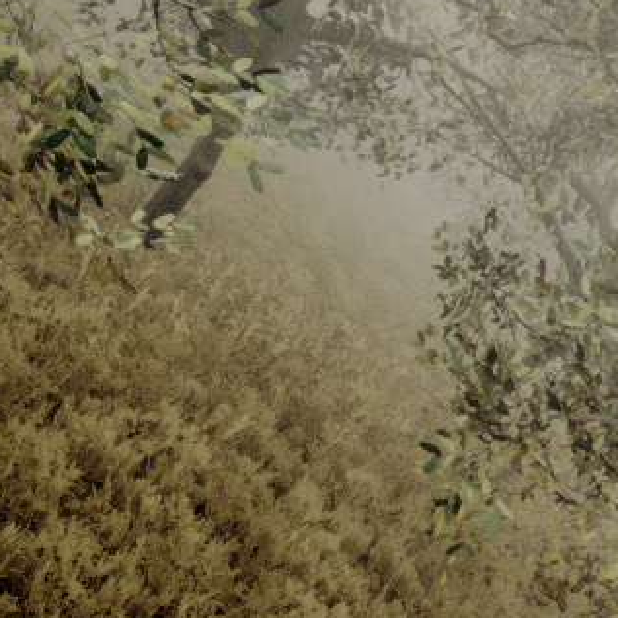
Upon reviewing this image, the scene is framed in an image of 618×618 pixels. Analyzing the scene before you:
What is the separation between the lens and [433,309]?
56.2 feet

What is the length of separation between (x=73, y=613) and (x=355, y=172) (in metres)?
32.0

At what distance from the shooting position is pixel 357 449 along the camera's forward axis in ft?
22.7

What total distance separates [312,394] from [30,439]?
332 cm

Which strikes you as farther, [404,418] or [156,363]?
[404,418]

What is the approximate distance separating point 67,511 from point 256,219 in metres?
9.48

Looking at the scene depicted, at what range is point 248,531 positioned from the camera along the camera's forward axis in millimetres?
4832

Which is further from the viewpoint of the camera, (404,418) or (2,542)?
(404,418)

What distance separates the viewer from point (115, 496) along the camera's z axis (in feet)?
16.1

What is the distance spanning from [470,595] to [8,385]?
427 centimetres

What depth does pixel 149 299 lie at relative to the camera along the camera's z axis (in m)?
6.97

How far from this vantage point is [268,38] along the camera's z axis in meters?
7.91

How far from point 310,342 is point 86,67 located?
508 centimetres

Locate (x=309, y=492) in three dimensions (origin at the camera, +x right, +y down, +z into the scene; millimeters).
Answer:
(33, 1662, 5621)

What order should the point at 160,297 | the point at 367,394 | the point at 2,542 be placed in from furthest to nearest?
1. the point at 367,394
2. the point at 160,297
3. the point at 2,542

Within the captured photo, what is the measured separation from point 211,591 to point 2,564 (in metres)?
1.20

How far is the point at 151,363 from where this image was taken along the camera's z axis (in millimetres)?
5573

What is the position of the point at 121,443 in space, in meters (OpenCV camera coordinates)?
(-1.38, 1.03, 4.92)

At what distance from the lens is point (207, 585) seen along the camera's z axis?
13.3 feet

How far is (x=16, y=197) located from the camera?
658 cm

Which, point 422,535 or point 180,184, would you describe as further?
point 180,184

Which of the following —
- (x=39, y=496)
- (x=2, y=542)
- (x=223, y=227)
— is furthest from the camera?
(x=223, y=227)
